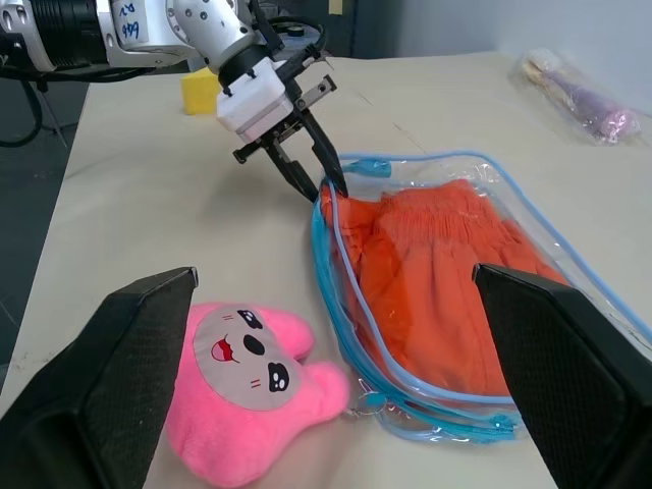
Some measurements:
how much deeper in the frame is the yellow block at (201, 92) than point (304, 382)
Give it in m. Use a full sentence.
Seen from the camera, the yellow block at (201, 92) lies further off than point (304, 382) by about 0.310 meters.
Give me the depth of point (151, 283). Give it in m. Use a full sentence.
Looking through the camera, point (151, 283) is about 0.082 meters away.
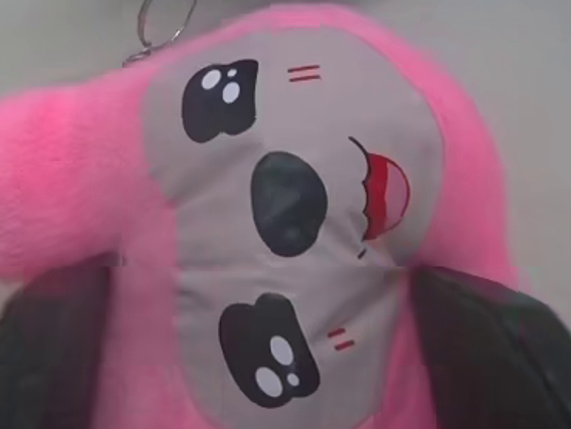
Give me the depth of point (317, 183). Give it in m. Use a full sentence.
Looking through the camera, point (317, 183) is about 0.093 meters away.
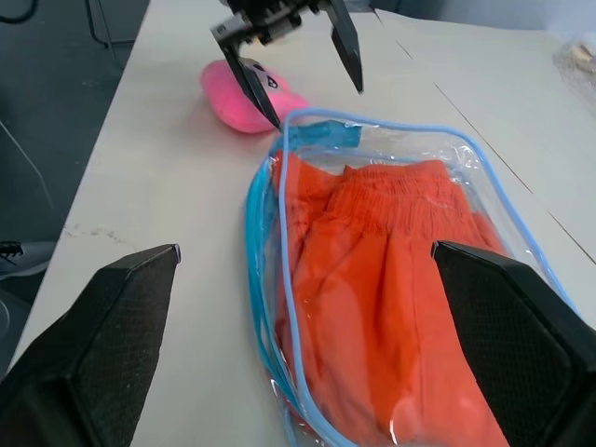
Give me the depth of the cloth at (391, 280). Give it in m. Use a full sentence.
Looking through the camera, the cloth at (391, 280) is about 0.215 meters away.
